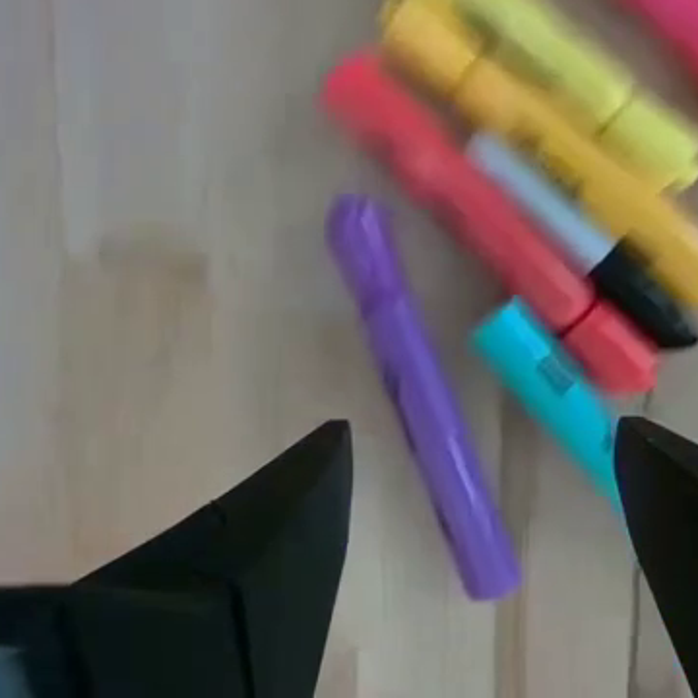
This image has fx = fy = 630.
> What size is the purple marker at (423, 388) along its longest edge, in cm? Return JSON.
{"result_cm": 12.5}
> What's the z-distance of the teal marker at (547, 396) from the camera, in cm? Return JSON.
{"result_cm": 17.7}
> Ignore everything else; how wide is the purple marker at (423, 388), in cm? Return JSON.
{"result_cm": 1.7}
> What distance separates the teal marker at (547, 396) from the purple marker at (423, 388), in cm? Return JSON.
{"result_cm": 3.5}
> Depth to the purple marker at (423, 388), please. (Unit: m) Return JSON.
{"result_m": 0.179}
